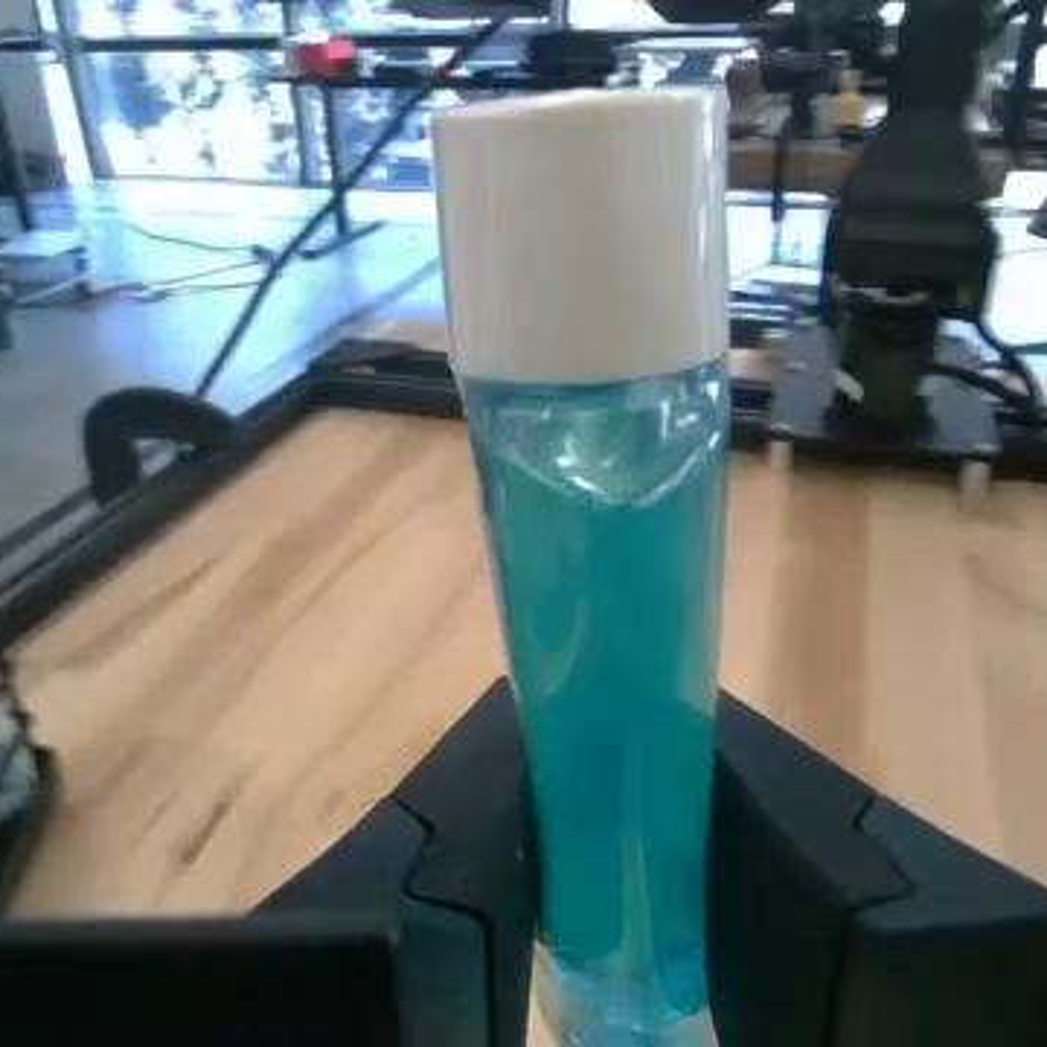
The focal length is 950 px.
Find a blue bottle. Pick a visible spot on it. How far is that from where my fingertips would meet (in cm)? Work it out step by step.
Where the fingertips would meet: at (608, 697), depth ≈ 11.0 cm
Blue bottle: at (577, 173), depth ≈ 6.3 cm
Ahead = object depth − fingertip depth = 6.3 − 11.0 = -4.7 cm
Right of the fingertips ≈ -0.6 cm
Down from the fingertips ≈ -4.3 cm
Distance = √(ahead² + right² + down²) = √((-4.7)² + (-0.6)² + (-4.3)²) = 6.4 cm
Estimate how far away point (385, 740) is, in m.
0.357
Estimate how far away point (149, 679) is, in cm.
39.2
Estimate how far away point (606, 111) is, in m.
0.062
